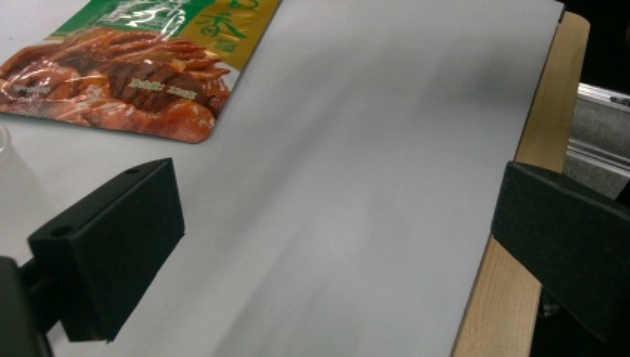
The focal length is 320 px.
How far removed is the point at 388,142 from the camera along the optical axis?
197 mm

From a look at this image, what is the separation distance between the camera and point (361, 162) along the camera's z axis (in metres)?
0.186

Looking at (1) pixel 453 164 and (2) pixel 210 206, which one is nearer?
(2) pixel 210 206

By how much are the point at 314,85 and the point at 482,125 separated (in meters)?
0.116

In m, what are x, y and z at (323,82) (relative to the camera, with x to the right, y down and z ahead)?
(0.007, -0.069, 0.233)

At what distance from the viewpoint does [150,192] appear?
7.9 centimetres

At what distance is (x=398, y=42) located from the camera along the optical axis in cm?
27.3

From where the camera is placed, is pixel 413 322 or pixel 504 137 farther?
pixel 504 137

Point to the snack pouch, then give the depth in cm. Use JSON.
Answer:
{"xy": [134, 73], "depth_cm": 21.3}

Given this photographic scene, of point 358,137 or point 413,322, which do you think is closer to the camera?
point 413,322

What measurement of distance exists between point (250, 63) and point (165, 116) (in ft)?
0.269

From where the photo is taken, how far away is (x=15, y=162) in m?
0.175

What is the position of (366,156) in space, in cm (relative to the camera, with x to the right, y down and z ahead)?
(3.1, -1.2, 18.9)

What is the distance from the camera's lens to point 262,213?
0.530 feet

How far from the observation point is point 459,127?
208mm

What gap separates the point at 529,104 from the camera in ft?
0.737

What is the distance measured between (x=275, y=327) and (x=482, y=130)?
0.569 ft

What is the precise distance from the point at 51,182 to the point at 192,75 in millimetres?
105
